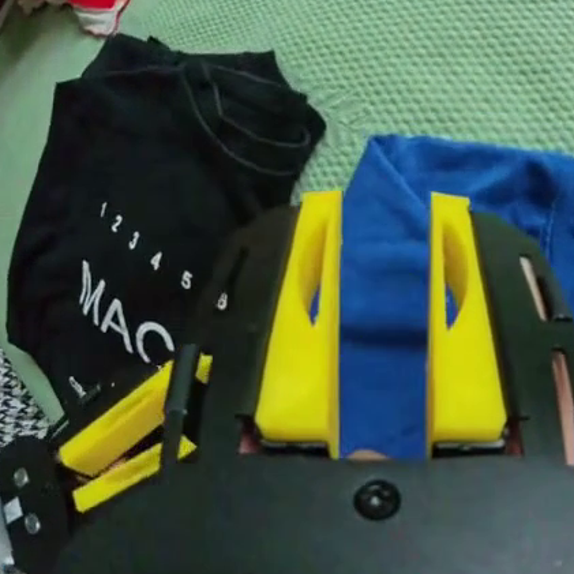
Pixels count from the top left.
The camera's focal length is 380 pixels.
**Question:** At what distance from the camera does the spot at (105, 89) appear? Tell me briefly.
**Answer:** Measured from the camera, the spot at (105, 89) is 0.327 m away.

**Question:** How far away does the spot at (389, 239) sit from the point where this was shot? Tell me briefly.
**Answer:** In camera coordinates, the spot at (389, 239) has a depth of 0.237 m.

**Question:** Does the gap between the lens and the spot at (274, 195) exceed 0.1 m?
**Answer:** yes

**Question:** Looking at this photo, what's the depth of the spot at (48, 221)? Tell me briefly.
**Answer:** The spot at (48, 221) is at a depth of 0.386 m.

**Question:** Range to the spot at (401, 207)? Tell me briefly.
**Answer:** From the viewpoint of this photo, the spot at (401, 207) is 0.230 m away.

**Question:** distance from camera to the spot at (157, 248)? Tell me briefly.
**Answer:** In this image, the depth of the spot at (157, 248) is roughly 0.294 m.

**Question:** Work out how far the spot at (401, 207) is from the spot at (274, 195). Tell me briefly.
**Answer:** Measured in 3D, the distance from the spot at (401, 207) to the spot at (274, 195) is 0.085 m.

